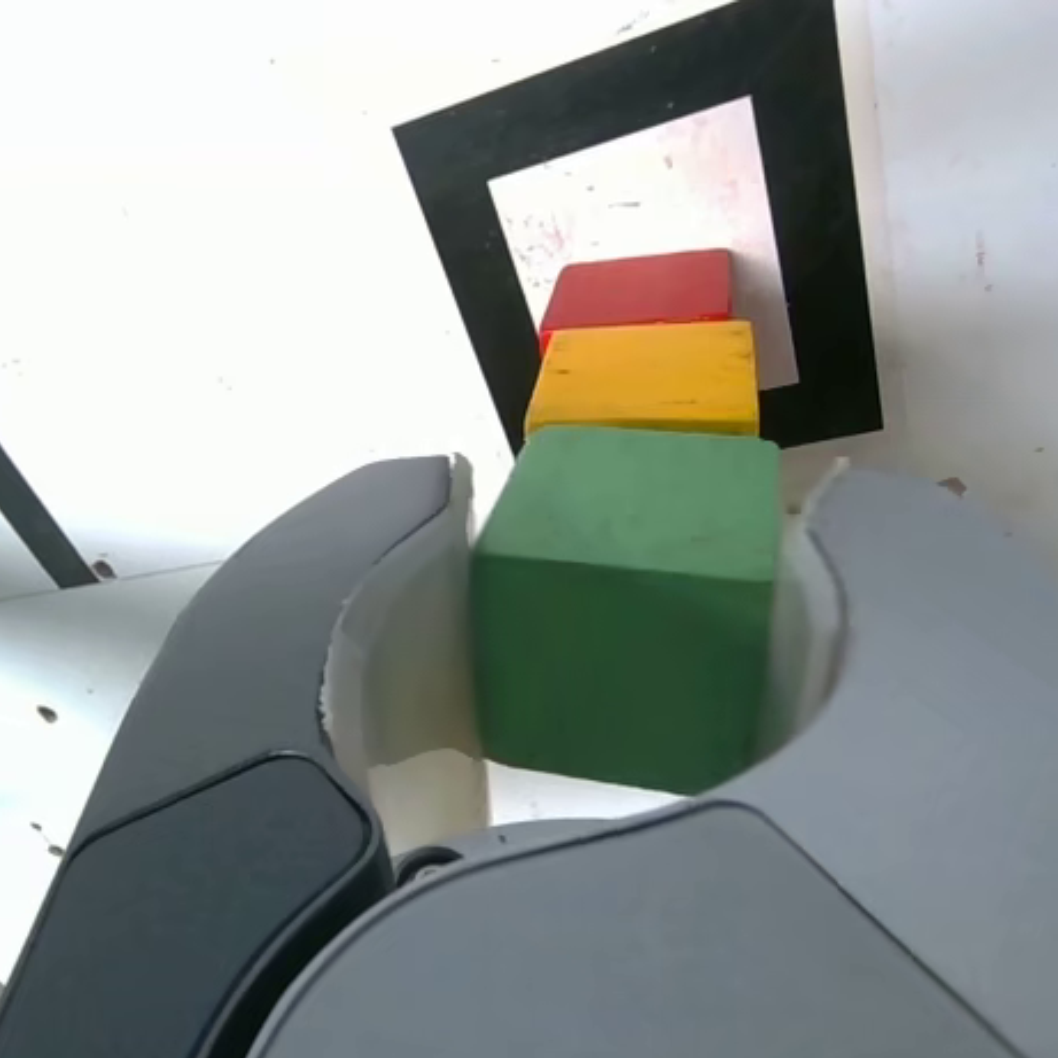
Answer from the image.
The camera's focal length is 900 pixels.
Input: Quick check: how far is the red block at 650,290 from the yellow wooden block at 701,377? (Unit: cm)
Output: 5.3 centimeters
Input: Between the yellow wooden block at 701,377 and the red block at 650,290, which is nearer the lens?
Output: The yellow wooden block
